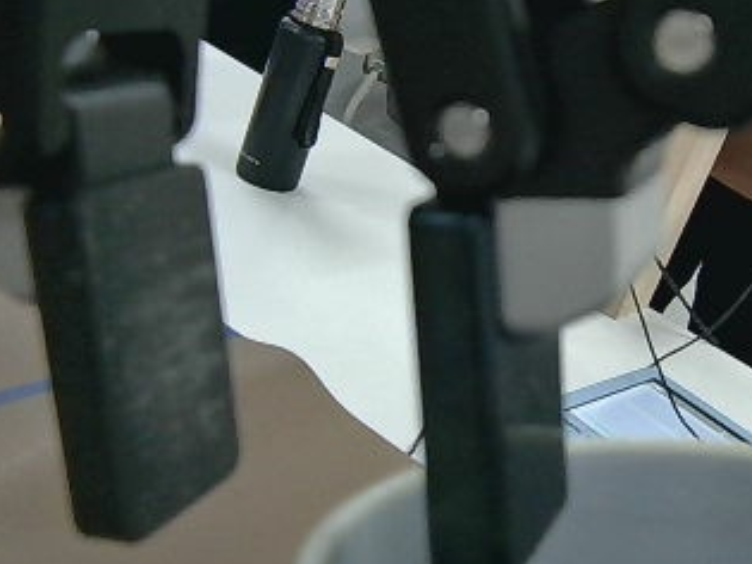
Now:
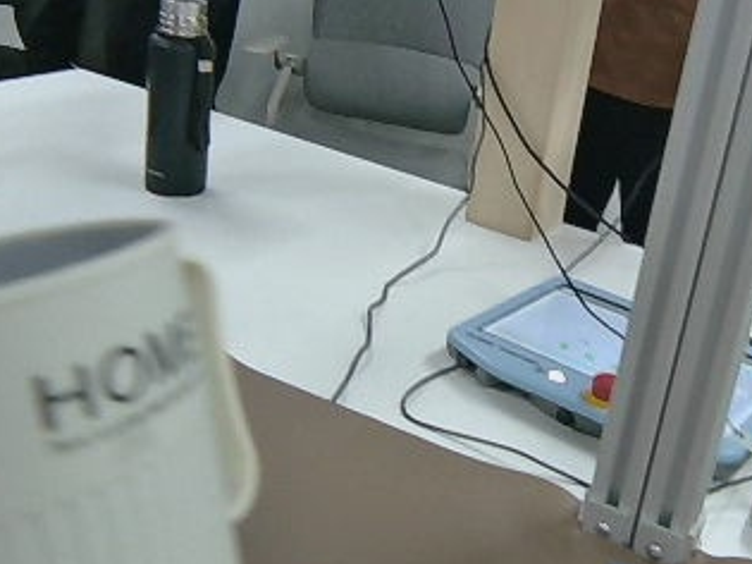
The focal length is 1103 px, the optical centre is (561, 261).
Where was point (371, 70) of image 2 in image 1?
hidden
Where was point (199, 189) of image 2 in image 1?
[290, 186]
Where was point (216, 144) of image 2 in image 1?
[320, 145]
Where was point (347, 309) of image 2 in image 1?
hidden
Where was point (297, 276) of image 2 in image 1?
[377, 303]
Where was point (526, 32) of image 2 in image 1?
hidden
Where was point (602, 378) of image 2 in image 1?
hidden
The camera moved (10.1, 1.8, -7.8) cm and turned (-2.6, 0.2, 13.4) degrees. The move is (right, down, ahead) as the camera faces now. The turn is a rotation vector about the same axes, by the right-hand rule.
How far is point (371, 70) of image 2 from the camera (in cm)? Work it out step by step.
In image 1: hidden, so can't triangulate
Depth ≈ 252.5 cm
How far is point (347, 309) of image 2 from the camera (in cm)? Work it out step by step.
In image 1: hidden, so can't triangulate
Depth ≈ 109.2 cm
